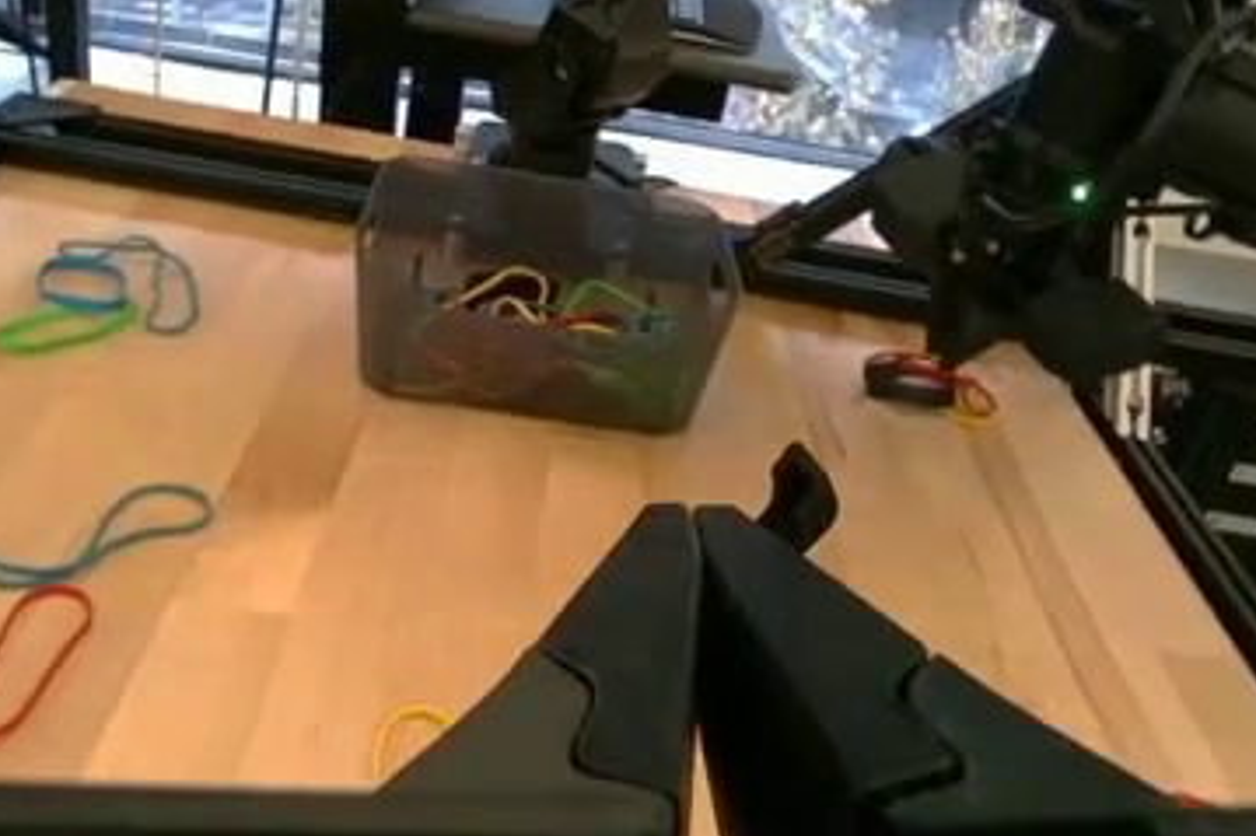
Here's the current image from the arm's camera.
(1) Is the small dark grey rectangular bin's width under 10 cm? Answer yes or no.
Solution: No
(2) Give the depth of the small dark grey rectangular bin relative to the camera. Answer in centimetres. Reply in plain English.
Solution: It's about 57 cm away.
